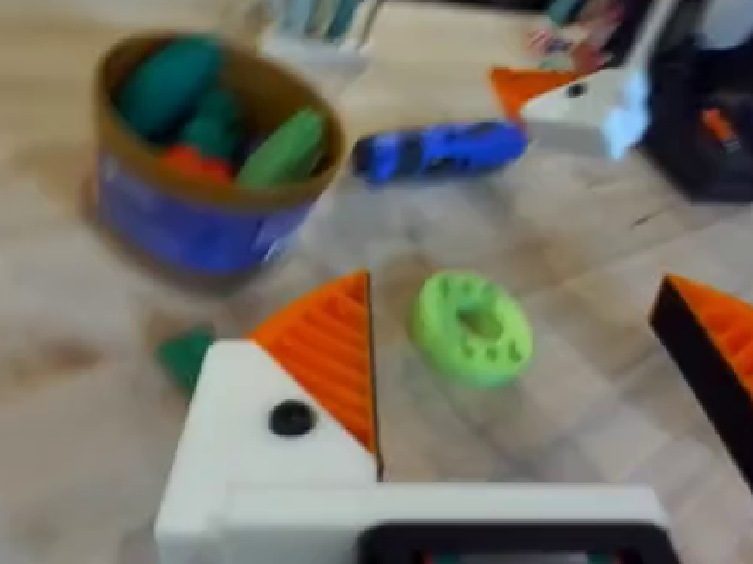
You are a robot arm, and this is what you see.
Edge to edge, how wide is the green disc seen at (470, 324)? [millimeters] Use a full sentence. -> The true width of the green disc seen at (470, 324) is 86 millimeters.
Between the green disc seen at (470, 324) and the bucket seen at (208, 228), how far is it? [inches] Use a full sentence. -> The bucket seen at (208, 228) and the green disc seen at (470, 324) sit about 8.2 inches from each other.
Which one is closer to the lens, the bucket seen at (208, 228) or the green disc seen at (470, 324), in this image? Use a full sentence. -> Between the bucket seen at (208, 228) and the green disc seen at (470, 324), the one more in the foreground is the bucket.
